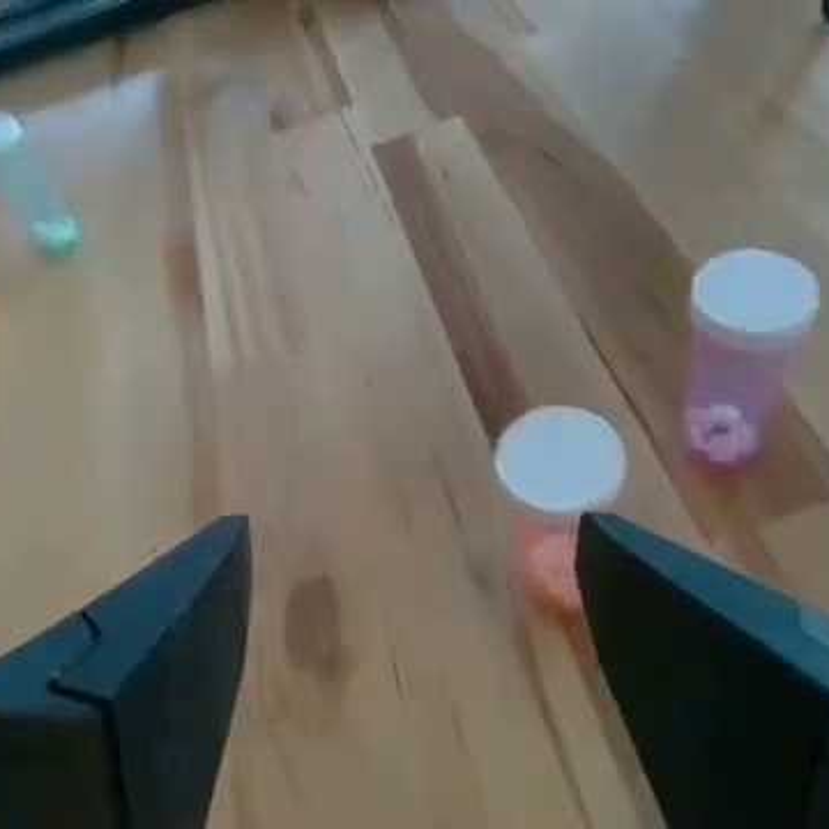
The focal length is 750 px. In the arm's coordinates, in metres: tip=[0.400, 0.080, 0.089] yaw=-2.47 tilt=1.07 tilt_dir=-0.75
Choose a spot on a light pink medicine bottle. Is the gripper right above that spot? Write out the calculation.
Light pink medicine bottle: pixel (751, 298)
Spot straight below the gripper: (501, 740)
Error right in the picture ≈ 0.072 m
Error up in the picture ≈ 0.074 m
Picture right, in the arm's axes = (cos(yaw), sin(yaw)) = (cos(-2.47), sin(-2.47)) = (-0.783, -0.622)
Picture up, in the arm's axes = (-sin(yaw), cos(yaw)) = (0.622, -0.783)
Move = error right · picture right + error up · picture up = 0.072 · (-0.783, -0.622) + 0.074 · (0.622, -0.783) = (-0.010, -0.103) m
Target = tip + move = (0.400, 0.080) + (-0.010, -0.103) = (0.390, -0.023) m
Length of the move = √((-0.010)² + (-0.103)²) = 0.103 m
Lined up (within 0.02 m)? 0.103 ≥ 0.02, so no
